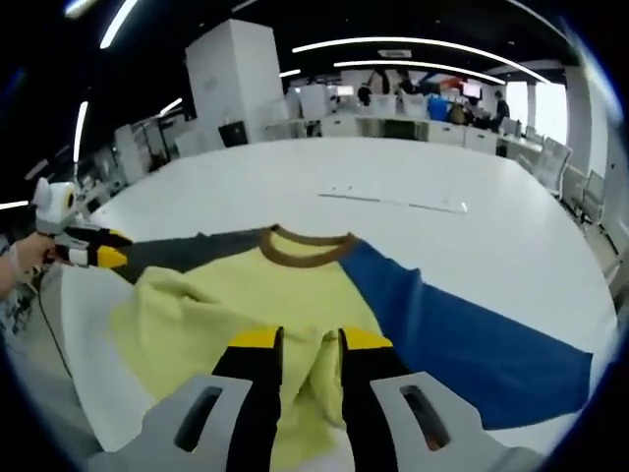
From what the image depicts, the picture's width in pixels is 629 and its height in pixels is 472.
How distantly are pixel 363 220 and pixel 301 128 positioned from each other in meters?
3.094

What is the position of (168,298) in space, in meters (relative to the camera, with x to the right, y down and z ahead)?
(-0.189, 0.082, 0.221)

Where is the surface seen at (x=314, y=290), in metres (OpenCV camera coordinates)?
(0.004, 0.058, 0.220)

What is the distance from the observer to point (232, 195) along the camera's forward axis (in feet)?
1.595

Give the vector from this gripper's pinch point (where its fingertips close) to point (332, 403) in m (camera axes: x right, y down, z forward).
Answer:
(0.005, 0.072, -0.007)

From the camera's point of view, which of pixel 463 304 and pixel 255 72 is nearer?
pixel 463 304

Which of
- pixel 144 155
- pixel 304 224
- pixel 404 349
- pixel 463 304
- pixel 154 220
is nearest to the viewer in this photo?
pixel 404 349

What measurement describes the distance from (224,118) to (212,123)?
27.5 cm

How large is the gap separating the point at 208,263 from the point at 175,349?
142 mm

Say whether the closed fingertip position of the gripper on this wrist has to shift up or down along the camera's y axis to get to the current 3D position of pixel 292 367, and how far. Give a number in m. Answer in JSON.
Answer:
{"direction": "down", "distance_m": 0.040}

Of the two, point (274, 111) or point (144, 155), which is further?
point (144, 155)

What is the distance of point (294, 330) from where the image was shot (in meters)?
0.159

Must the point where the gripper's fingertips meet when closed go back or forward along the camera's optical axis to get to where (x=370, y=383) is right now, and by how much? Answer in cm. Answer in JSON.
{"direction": "back", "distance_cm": 6.8}

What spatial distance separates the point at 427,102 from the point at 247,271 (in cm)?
234.1

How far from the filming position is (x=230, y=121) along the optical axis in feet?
7.967

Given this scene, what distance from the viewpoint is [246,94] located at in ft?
7.152

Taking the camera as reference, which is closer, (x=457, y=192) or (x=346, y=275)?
(x=346, y=275)

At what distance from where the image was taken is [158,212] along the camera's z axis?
0.502 m

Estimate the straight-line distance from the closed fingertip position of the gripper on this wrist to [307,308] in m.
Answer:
0.078

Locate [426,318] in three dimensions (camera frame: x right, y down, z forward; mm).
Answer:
(111, 79, 168)

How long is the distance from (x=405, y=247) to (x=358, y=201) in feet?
0.479

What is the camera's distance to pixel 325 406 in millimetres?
117

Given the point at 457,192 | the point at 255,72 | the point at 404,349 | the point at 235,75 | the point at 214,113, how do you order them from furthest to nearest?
the point at 214,113, the point at 255,72, the point at 235,75, the point at 457,192, the point at 404,349

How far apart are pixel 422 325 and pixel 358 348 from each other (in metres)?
0.118

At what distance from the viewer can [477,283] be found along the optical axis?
0.184m

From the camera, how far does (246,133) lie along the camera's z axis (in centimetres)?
244.4

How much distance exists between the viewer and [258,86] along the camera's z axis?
90.95 inches
